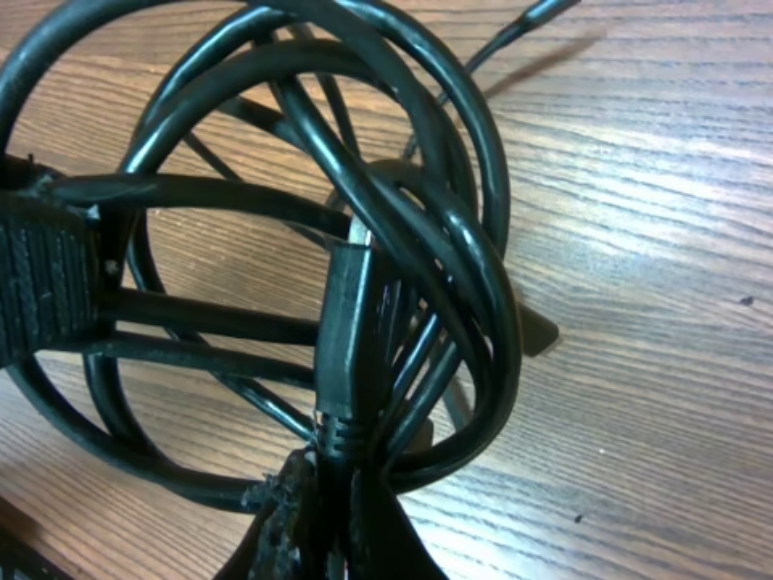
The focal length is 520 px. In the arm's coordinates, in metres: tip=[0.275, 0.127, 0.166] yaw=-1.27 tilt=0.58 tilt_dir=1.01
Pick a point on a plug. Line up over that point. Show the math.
Plug: pixel (347, 345)
Going straight down, the gripper lands at: (487, 357)
Error right in the image: about 0.005 m, after correcting for the viewing angle (in raw pixels, the point is left of the landing spot)
Error up in the image: about 0.026 m
Image right, in the arm's axes = (cos(yaw), sin(yaw)) = (cos(-1.27), sin(-1.27)) = (0.296, -0.955)
Image up, in the arm's axes = (-sin(yaw), cos(yaw)) = (0.955, 0.296)
Move = error right * image right + error up * image up = 0.005 * (0.296, -0.955) + 0.026 * (0.955, 0.296) = (0.026, 0.003) m
Target = tip + move = (0.275, 0.127) + (0.026, 0.003) = (0.301, 0.130) m
Length of the move = sqrt(0.026^2 + 0.003^2) = 0.026 m
Lined up before moving (within 0.02 m)? 0.026 >= 0.02, so no
